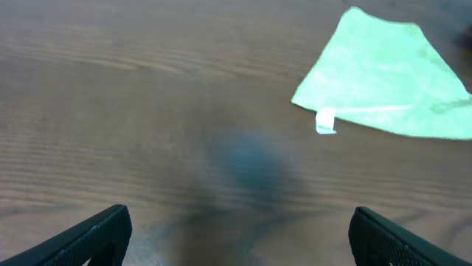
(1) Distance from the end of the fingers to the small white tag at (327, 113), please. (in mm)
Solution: The fingertips are 262mm from the small white tag at (327, 113).
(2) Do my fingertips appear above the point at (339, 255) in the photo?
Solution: Yes.
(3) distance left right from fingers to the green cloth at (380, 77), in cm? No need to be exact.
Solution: That's 22cm to the right.
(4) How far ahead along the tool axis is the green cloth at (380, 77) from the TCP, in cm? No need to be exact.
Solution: Still 30cm.
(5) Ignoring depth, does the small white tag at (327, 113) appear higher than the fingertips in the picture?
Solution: Yes.
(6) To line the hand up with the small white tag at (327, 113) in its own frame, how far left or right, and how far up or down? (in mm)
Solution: To line the gripper up with the small white tag at (327, 113) in its own frame, it should move 119mm to the right and 44mm down.
